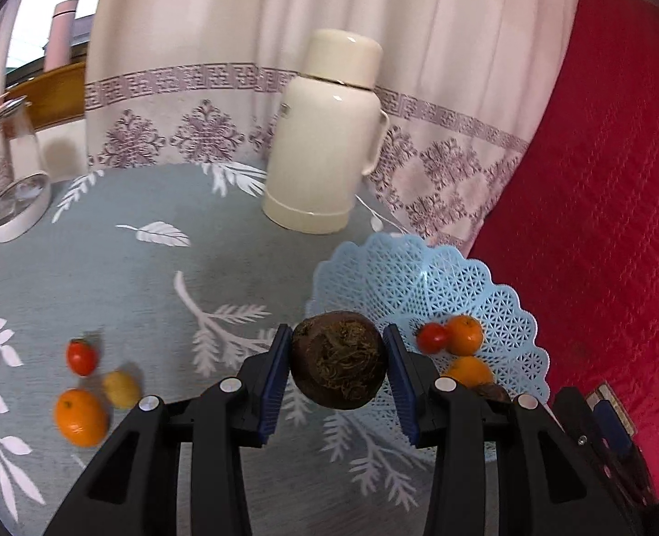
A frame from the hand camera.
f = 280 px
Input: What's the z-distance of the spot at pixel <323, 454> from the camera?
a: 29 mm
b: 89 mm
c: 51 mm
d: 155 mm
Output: d: 155 mm
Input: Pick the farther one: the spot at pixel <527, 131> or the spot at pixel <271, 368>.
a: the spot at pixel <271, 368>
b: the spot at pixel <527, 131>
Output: b: the spot at pixel <527, 131>
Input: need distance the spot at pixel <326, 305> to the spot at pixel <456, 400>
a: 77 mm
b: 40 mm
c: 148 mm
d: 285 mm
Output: c: 148 mm
